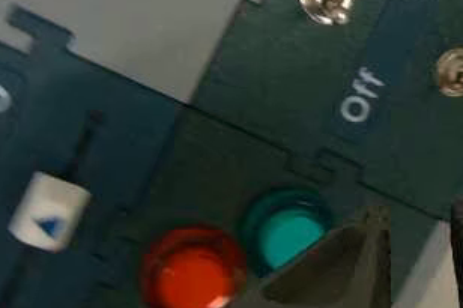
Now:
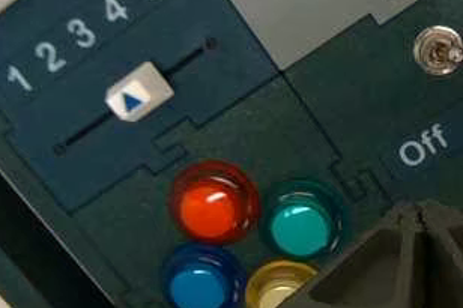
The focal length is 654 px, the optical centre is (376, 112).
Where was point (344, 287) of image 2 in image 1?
on the gripper
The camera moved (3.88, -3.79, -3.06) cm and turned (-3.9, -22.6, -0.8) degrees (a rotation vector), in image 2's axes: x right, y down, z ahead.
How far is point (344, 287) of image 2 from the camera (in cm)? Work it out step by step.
In image 1: it moves with the camera, so can't triangulate
Depth by eye ≈ 9.3 cm
